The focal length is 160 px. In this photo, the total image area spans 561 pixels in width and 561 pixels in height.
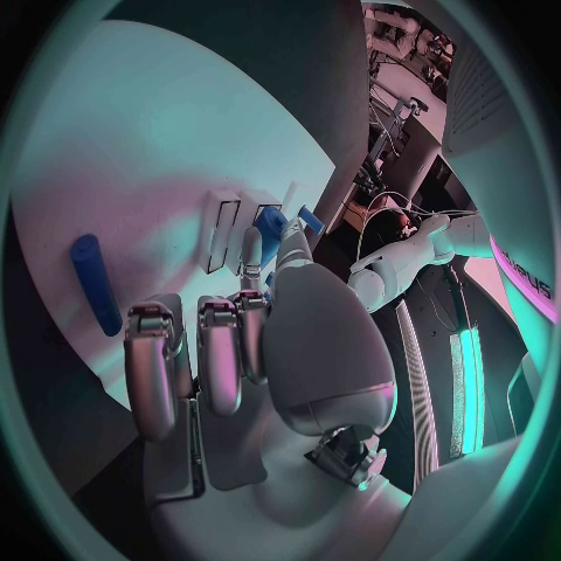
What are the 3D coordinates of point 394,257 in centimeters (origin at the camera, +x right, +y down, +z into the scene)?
(28.4, -4.3, 31.7)

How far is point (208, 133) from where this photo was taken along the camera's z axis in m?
0.067

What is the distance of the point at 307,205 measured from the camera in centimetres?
25.1

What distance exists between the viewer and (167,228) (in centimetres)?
8.0

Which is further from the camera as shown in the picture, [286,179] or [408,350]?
[408,350]

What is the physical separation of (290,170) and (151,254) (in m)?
0.146

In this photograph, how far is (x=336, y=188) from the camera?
15.45 inches

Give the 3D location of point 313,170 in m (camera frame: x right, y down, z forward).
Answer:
(0.053, -0.127, 0.202)

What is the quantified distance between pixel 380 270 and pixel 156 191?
0.409 meters

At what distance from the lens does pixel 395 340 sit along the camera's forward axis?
1920 mm

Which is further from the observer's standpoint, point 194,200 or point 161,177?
point 194,200

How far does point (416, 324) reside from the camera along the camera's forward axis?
185.6 cm

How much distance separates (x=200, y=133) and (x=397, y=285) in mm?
415

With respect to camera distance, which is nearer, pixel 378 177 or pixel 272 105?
pixel 272 105

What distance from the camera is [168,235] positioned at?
8.3cm

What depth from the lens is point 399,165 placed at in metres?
0.915

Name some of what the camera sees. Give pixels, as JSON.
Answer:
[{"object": "cylinder", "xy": [94, 284]}]

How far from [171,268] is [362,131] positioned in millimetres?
445
